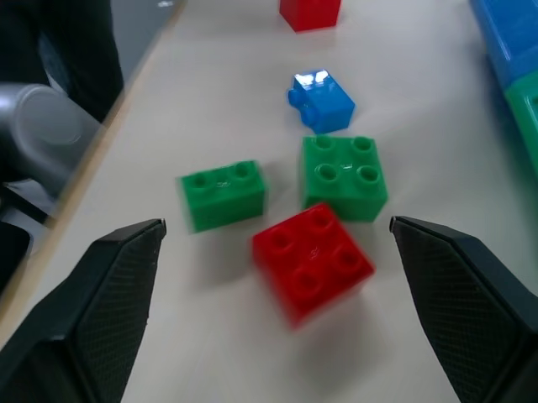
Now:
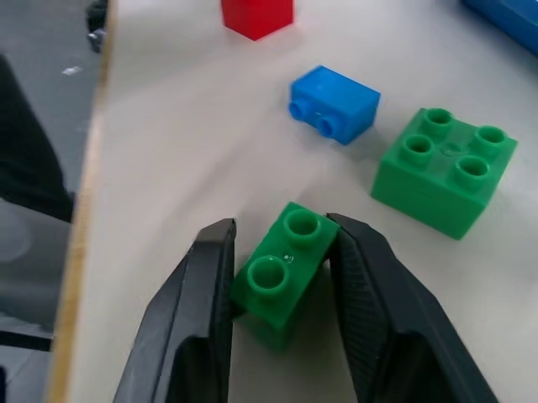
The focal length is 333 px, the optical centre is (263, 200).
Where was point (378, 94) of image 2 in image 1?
[353, 104]
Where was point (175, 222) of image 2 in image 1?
[175, 145]
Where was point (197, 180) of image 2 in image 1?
[201, 123]
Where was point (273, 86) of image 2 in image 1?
[290, 74]
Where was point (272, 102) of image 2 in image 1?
[283, 85]
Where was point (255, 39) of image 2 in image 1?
[296, 31]
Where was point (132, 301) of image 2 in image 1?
[127, 183]
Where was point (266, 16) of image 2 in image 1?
[311, 15]
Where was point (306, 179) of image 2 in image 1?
[276, 148]
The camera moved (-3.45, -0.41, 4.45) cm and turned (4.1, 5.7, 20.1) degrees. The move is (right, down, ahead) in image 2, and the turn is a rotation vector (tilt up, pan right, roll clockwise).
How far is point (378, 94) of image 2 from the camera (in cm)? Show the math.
In image 1: (353, 104)
Lens distortion: small
With the camera's turn undone = (353, 104) rotated by (-4.1, -5.7, -20.1) degrees = (285, 112)
Parallax in x = 285 - 378 = -93 px
Pixels from centre = 285 - 263 = 22 px
Depth = (focal length × move right - pixels from centre × move ahead) / parallax = (333 × (-3.45) - 22 × 4.45) / (-93) = (-1148.85 - 97.9) / (-93) = -1246.75 / (-93) = 13.4 cm
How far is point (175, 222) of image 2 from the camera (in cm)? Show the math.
In image 1: (175, 145)
Lens distortion: small
With the camera's turn undone = (175, 145) rotated by (-4.1, -5.7, -20.1) degrees = (130, 208)
Parallax in x = 130 - 175 = -45 px
Pixels from centre = 130 - 263 = -133 px
Depth = (focal length × move right - pixels from centre × move ahead) / parallax = (333 × (-3.45) - (-133) × 4.45) / (-45) = (-1148.85 - (-591.85)) / (-45) = -557 / (-45) = 12.4 cm
